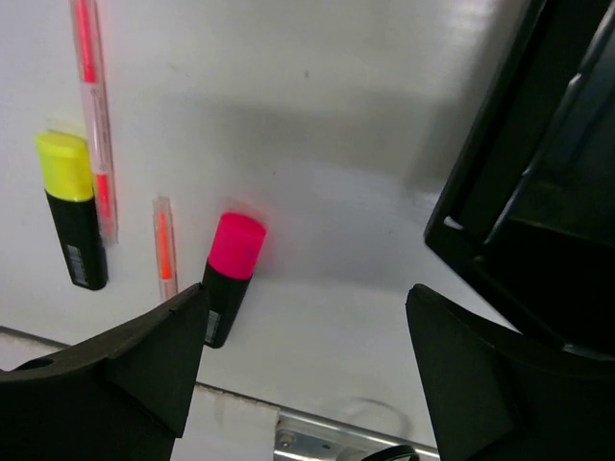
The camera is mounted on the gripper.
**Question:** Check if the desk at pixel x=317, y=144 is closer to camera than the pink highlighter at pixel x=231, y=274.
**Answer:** yes

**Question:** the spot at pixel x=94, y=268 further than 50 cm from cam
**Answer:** no

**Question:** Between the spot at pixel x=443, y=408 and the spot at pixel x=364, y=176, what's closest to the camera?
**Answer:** the spot at pixel x=443, y=408

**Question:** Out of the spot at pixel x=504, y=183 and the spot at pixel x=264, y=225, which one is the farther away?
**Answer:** the spot at pixel x=264, y=225

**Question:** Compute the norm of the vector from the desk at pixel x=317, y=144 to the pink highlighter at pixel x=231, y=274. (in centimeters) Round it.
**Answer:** 9 cm

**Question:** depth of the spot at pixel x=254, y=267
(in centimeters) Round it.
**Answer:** 21 cm

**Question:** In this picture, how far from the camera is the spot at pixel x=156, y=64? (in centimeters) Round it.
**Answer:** 18 cm

